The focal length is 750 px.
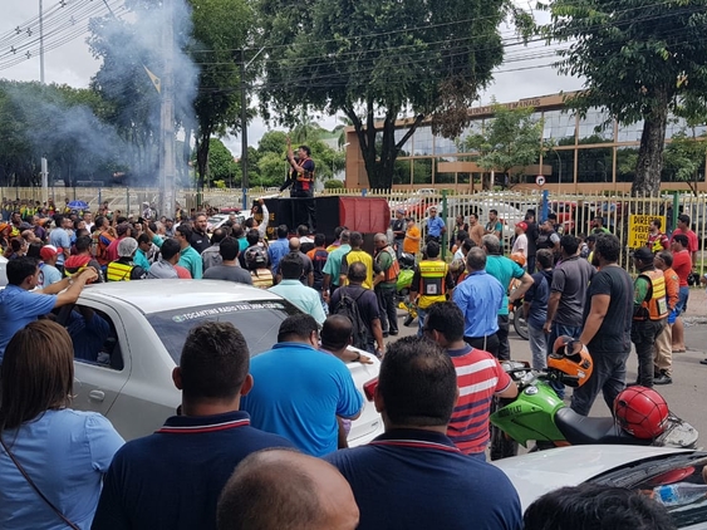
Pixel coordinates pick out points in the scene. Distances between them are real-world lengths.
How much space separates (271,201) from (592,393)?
1176 cm

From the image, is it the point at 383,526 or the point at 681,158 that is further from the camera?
the point at 681,158

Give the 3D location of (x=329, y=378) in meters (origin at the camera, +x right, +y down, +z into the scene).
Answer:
(-0.12, 0.56, 3.73)

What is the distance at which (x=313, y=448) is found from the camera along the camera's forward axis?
363cm

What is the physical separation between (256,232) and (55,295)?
17.7 ft

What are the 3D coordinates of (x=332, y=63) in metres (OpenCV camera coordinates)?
(-0.86, -8.15, 30.58)

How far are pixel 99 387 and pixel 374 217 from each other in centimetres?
1319

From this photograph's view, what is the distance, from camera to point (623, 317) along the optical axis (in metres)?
6.39

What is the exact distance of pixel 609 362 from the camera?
6.39 m

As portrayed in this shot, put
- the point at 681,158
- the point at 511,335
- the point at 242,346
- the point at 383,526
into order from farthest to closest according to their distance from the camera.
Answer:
1. the point at 681,158
2. the point at 511,335
3. the point at 242,346
4. the point at 383,526

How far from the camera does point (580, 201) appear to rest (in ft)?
61.3

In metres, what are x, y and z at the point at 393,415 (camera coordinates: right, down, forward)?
(0.13, 0.49, 2.44)

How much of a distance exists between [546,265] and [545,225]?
5.85 meters

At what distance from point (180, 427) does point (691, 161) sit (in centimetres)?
4087

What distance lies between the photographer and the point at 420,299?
9660 mm

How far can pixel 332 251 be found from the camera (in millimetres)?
10600

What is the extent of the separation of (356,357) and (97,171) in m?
61.2

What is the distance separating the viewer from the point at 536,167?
51.4 meters

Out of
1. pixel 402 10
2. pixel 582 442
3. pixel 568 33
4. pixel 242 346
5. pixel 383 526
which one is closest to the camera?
pixel 383 526

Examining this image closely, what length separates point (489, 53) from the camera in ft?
102

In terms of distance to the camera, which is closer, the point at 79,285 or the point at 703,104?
the point at 79,285

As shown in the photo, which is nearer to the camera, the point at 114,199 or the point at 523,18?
the point at 523,18

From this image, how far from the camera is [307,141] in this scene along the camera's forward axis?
73822 millimetres
